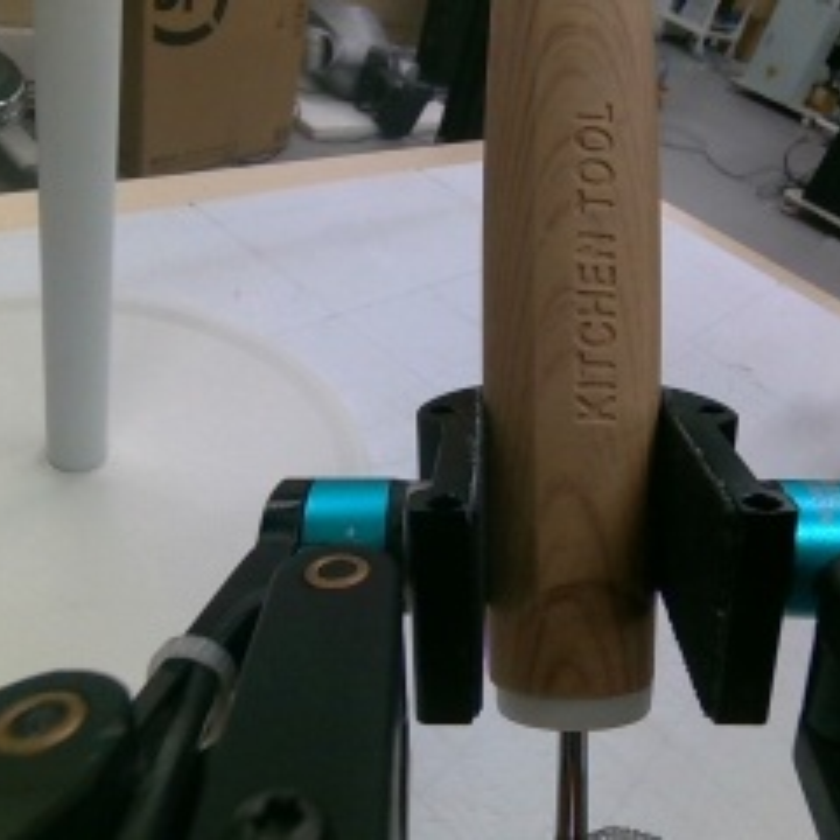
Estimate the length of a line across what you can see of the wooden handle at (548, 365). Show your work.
Real size ≈ 2.0 cm
Endpoints: (484, 365), (659, 365)
Apparent size = 659 − 484 = 175 px
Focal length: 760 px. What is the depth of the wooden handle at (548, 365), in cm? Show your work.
Distance = focal length × real size / apparent size = 760 × 2.0 / 175 = 8.7 cm
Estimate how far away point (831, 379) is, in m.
0.541
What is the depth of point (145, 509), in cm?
26.1
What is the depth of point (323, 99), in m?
2.323
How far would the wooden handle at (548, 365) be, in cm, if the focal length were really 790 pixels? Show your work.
Distance = focal length × real size / apparent size = 790 × 2.0 / 175 = 9.0 cm
